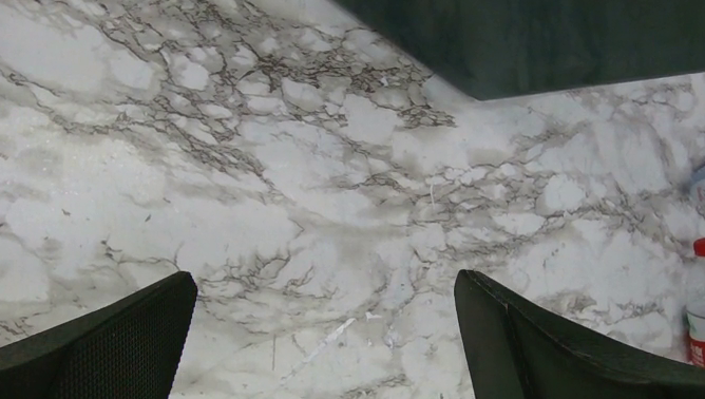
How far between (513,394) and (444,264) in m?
0.379

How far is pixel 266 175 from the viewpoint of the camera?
0.392 metres

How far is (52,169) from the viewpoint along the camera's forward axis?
1.065ft

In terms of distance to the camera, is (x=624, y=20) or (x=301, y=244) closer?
(x=624, y=20)

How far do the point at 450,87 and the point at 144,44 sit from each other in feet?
0.930

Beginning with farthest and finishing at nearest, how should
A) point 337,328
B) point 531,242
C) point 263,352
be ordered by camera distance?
point 531,242 > point 337,328 > point 263,352

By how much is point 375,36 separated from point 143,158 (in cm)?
23.3

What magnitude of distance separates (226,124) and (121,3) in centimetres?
11.3

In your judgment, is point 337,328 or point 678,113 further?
point 678,113

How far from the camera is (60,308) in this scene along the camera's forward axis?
12.90 inches

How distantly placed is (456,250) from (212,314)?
0.252m

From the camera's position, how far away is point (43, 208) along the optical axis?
32.2 centimetres

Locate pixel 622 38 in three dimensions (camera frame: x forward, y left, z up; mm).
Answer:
(293, -169, 101)

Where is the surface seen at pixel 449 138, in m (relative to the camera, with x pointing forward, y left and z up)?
(0.471, -0.098, 0.061)

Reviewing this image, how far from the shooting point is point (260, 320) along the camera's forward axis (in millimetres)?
392

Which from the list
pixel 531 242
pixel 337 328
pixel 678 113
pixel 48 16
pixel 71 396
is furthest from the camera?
pixel 678 113

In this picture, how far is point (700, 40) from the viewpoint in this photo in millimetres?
267

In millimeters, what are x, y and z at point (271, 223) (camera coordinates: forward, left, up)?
(394, 70, -21)

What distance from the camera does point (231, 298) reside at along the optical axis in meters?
0.381

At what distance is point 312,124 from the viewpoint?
40.8cm

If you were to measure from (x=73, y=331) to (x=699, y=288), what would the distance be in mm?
777

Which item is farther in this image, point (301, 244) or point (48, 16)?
point (301, 244)

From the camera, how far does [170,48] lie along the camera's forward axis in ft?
1.171
